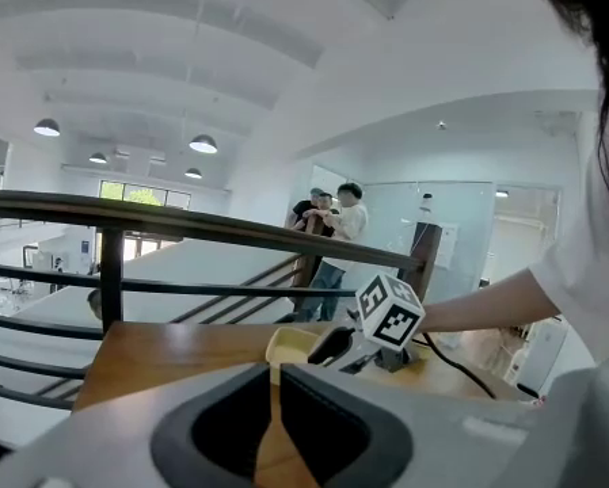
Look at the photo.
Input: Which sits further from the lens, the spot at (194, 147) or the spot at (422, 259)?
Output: the spot at (194, 147)
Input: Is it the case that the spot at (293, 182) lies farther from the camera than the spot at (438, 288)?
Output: yes
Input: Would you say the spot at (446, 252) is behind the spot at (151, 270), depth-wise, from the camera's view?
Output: yes
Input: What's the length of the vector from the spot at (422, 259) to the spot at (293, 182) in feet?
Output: approximately 8.0 ft
